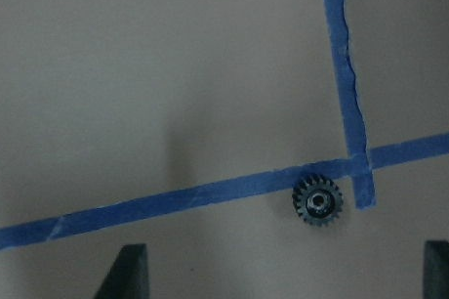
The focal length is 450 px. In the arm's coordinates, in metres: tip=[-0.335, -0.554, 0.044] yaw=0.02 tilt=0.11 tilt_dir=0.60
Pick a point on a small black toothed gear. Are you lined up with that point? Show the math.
Small black toothed gear: pixel (317, 197)
Spot straight below the gripper: (266, 208)
Gap right in the picture ≈ 0.023 m
Gap up in the picture ≈ 0.006 m
Picture right, in the arm's axes = (cos(yaw), sin(yaw)) = (cos(0.02), sin(0.02)) = (1.000, 0.020)
Picture up, in the arm's axes = (-sin(yaw), cos(yaw)) = (-0.020, 1.000)
Move = gap right × picture right + gap up × picture up = 0.023 × (1.000, 0.020) + 0.006 × (-0.020, 1.000) = (0.023, 0.006) m
Target = tip + move = (-0.335, -0.554) + (0.023, 0.006) = (-0.312, -0.548) m
Distance to move = √(0.023² + 0.006²) = 0.024 m
Lined up (within 0.02 m)? 0.024 ≥ 0.02, so no
